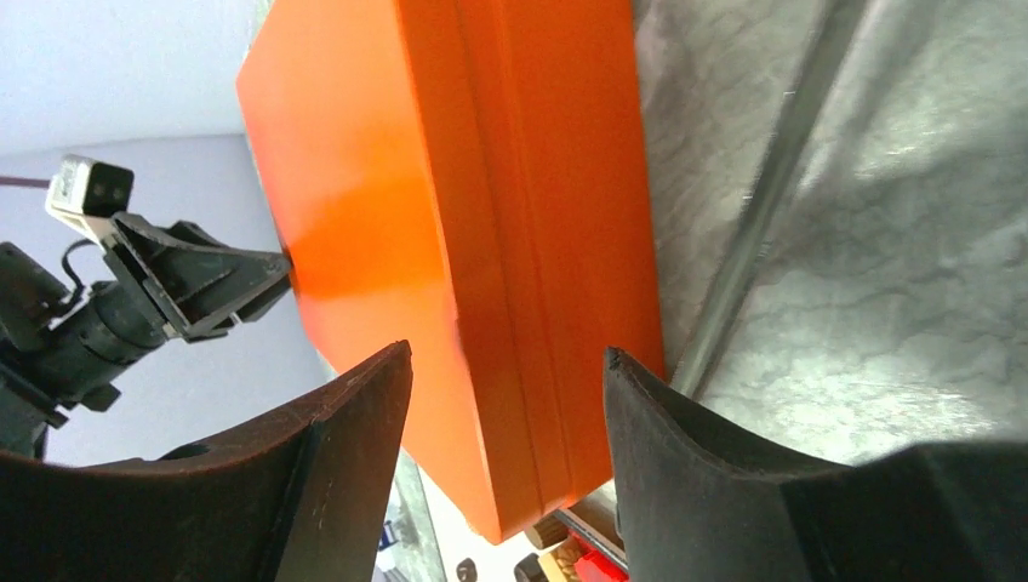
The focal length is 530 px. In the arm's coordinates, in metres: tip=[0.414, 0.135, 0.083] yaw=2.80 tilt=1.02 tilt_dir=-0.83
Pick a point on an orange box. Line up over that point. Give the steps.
Orange box: pixel (444, 124)
Where the gripper would land: (549, 337)
Offset right in the picture ≈ -0.019 m
Offset up in the picture ≈ 0.061 m
Picture right, in the arm's axes = (cos(yaw), sin(yaw)) = (cos(2.80), sin(2.80)) = (-0.942, 0.335)
Picture up, in the arm's axes = (-sin(yaw), cos(yaw)) = (-0.335, -0.942)
Move = offset right · picture right + offset up · picture up = -0.019 · (-0.942, 0.335) + 0.061 · (-0.335, -0.942) = (-0.003, -0.064) m
Goal = tip + move = (0.414, 0.135) + (-0.003, -0.064) = (0.411, 0.071) m
Distance to move = √((-0.003)² + (-0.064)²) = 0.064 m
Lined up already (within 0.02 m)? 0.064 ≥ 0.02, so no
